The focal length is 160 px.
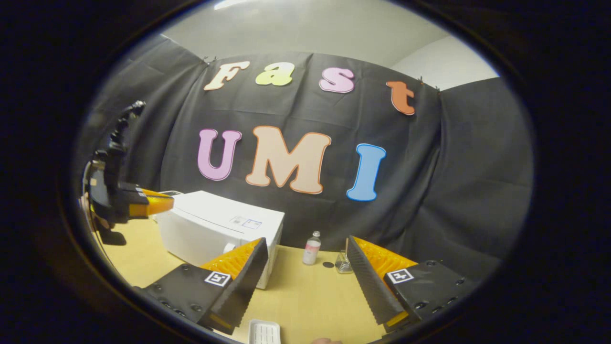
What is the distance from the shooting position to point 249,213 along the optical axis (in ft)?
1.733

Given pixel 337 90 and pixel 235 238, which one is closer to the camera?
pixel 235 238

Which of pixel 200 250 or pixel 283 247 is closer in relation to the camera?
pixel 200 250

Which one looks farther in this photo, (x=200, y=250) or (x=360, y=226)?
(x=360, y=226)

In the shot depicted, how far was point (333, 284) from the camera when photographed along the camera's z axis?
0.448 meters

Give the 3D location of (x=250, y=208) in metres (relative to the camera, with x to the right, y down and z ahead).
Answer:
(-0.229, 0.153, 0.594)

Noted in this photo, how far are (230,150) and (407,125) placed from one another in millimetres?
944

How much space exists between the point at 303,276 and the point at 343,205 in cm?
41.2

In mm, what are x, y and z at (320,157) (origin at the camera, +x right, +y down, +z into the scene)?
(66, -92, 700)

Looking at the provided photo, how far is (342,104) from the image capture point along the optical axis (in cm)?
68.8

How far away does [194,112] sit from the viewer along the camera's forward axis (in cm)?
68.2

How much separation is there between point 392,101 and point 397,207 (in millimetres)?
658

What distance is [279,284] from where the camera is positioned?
412 millimetres

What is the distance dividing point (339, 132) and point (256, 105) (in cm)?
45.4

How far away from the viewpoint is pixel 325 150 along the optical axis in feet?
2.290

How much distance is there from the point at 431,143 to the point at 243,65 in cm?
125.4

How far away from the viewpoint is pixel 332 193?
2.315ft

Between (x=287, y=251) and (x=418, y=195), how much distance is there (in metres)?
0.762

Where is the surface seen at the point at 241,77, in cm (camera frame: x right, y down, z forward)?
(-38.6, -67.1, 68.3)

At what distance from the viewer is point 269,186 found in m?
0.709

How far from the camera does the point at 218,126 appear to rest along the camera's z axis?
27.16 inches
